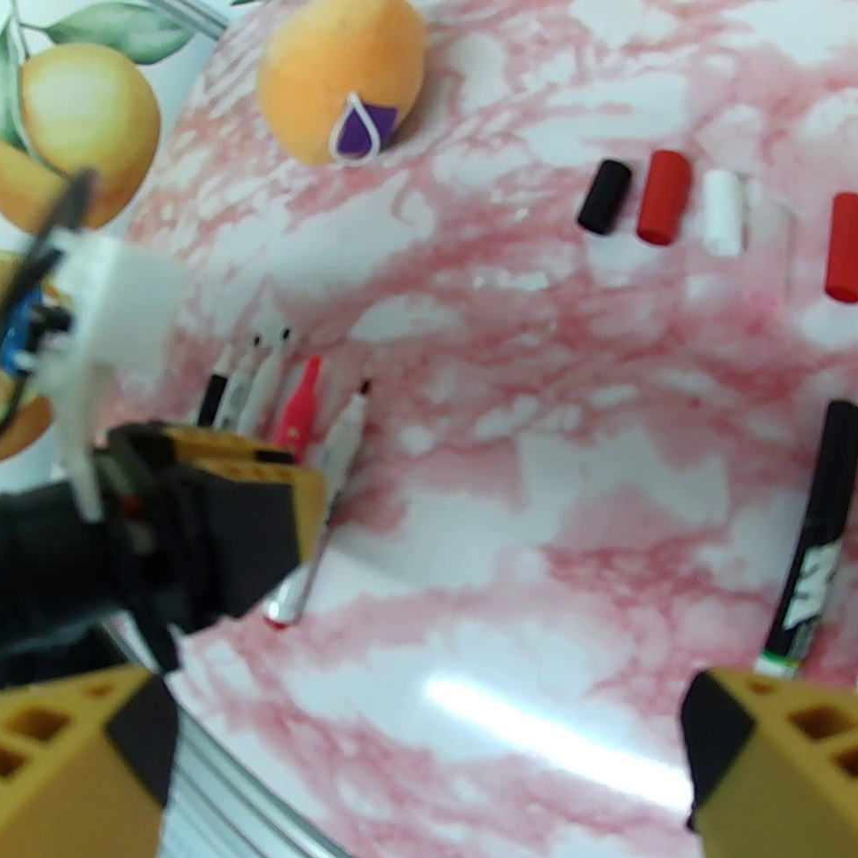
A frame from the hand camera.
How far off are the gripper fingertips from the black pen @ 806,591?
0.119 m
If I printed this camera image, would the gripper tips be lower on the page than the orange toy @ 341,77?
Yes
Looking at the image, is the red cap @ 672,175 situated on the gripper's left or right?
Right
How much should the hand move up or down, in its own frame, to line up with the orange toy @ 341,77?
0.123 m up
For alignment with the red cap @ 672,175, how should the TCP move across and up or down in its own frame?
0.090 m right / 0.080 m up
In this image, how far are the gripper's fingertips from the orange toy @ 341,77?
0.279 m
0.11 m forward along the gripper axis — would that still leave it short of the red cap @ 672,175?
Yes
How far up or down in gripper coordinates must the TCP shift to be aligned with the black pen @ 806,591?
0.022 m down
